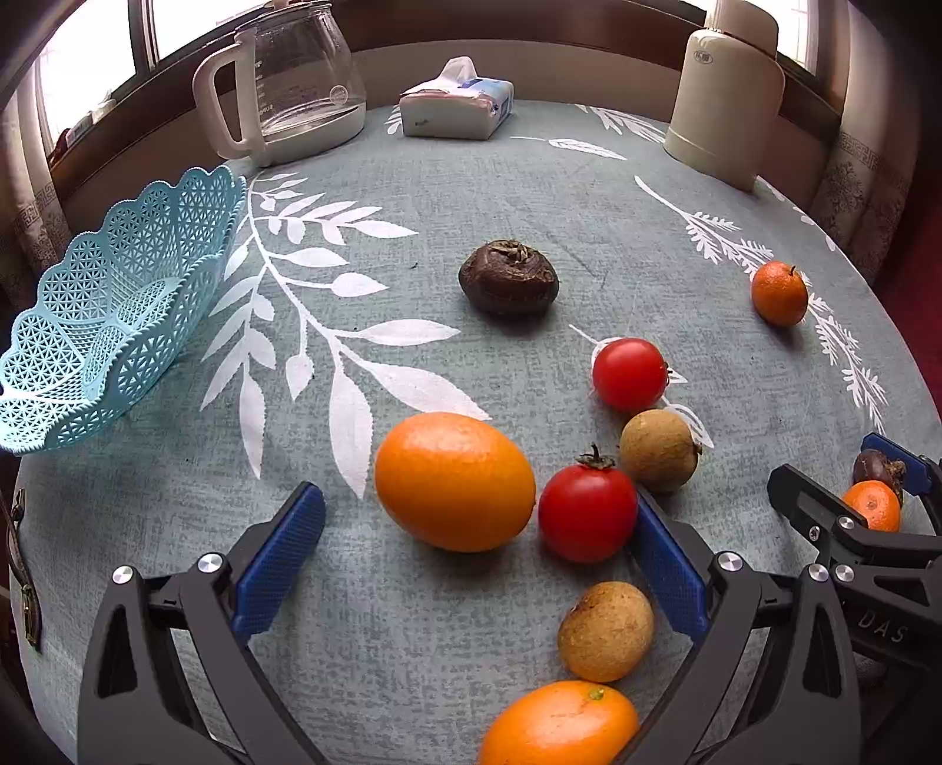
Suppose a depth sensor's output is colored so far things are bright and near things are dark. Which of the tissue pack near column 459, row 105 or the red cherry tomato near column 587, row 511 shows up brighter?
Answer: The tissue pack
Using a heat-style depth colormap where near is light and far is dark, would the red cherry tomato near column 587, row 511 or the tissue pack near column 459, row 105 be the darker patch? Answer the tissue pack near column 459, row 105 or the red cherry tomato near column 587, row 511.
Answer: The tissue pack
